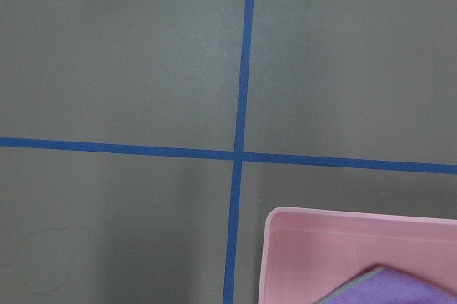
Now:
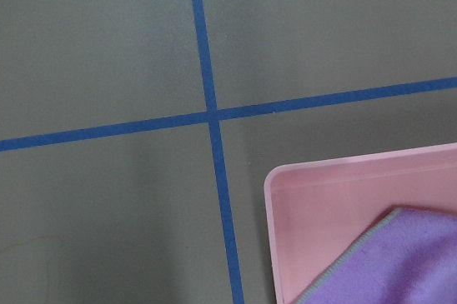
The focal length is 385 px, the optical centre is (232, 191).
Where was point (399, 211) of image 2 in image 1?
[381, 269]
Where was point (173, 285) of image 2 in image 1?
[173, 291]
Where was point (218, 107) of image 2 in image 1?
[244, 150]
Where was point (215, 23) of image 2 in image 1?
[256, 82]
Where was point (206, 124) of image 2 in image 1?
[231, 162]
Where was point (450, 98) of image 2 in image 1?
[443, 182]
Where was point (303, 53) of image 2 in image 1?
[323, 120]
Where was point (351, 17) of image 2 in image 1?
[370, 98]
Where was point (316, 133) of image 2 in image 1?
[322, 188]
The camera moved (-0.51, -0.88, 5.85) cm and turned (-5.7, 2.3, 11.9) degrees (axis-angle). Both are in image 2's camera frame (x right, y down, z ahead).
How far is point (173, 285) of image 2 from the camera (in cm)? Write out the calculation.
Same point in image 1: (173, 291)
Lens distortion: small
With the camera's turn undone = (173, 291) rotated by (5.7, -2.3, -11.9) degrees = (176, 263)
Disparity in y = 263 - 285 = -22 px
Pixels from centre = 263 - 191 = 72 px
Depth = (focal length × move down - pixels from centre × move ahead) / disparity = (385 × (-0.88) - 72 × 5.85) / (-22) = (-338.8 - 421.2) / (-22) = -760 / (-22) = 34.5 cm
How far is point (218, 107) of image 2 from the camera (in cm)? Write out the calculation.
Same point in image 1: (244, 150)
Lens distortion: small
With the camera's turn undone = (244, 150) rotated by (5.7, -2.3, -11.9) degrees = (216, 111)
Disparity in y = 111 - 107 = 4 px, too small to triangulate
Estimated depth ≈ 36.0 cm
